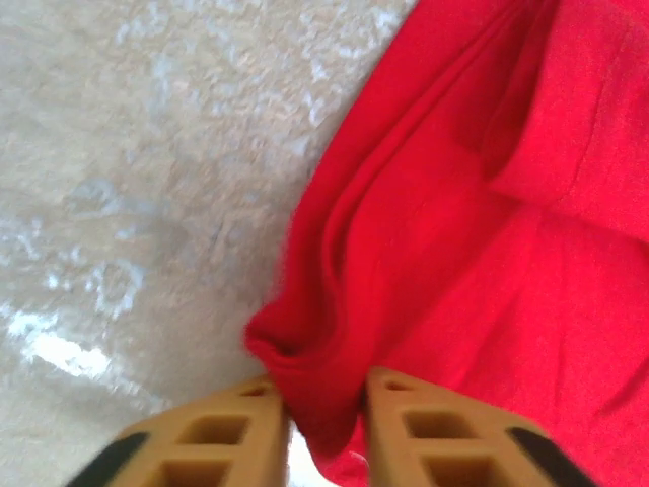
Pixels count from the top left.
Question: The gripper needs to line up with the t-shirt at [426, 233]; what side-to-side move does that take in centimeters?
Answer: 2.4 to the right

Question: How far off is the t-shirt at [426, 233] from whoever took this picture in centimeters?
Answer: 9.2

